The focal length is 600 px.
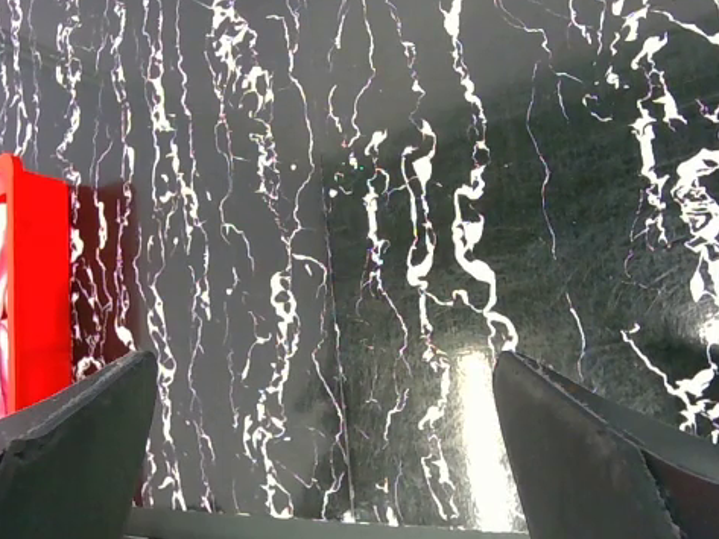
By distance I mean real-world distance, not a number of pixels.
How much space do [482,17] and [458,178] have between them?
0.372ft

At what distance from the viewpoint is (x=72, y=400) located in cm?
10.9

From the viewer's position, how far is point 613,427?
0.097m

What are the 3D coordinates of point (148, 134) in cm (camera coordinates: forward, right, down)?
(61.4, -22.0, -14.1)

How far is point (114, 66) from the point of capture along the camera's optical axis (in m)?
0.655

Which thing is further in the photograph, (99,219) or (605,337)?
(99,219)

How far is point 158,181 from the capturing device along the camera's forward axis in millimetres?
599

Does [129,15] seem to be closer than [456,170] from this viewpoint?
No

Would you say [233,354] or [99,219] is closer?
[233,354]

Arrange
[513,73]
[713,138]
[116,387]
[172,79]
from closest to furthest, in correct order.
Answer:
1. [116,387]
2. [713,138]
3. [513,73]
4. [172,79]

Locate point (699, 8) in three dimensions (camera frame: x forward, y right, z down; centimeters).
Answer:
(35.2, 19.4, -14.9)

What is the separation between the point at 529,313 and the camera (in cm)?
38.9

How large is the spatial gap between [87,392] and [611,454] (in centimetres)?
9.4

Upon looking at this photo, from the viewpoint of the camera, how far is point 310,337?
1.577 ft

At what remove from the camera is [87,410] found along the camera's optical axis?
0.346 ft

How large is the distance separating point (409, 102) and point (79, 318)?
0.448 metres

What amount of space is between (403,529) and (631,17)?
37.0cm

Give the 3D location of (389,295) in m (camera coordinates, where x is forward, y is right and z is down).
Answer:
(0.445, 0.022, 0.019)

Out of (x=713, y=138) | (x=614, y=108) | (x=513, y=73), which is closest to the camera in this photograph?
(x=713, y=138)

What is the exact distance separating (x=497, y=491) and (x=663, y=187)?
0.704 feet

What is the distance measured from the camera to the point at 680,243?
347 millimetres

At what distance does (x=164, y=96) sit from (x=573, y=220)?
428mm

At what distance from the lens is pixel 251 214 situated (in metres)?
0.526
